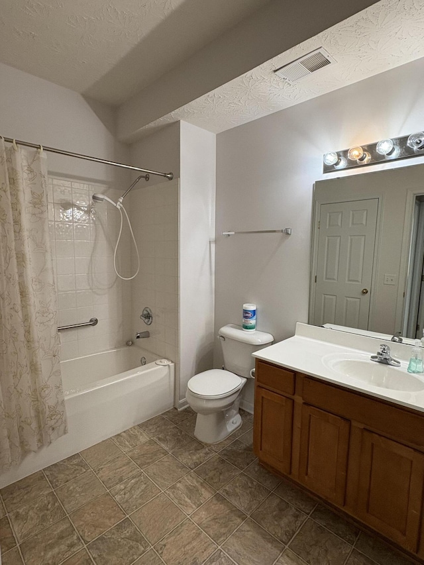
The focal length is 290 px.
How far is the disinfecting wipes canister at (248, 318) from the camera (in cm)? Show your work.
Edges: (249, 303), (248, 331)
True span ≈ 21.8 cm
Span in pixels = √((249 - 248)² + (331 - 303)²) = 28 px
Distance = focal length · true span / span in pixels = 290 · 21.8 / 28 = 225.8 cm
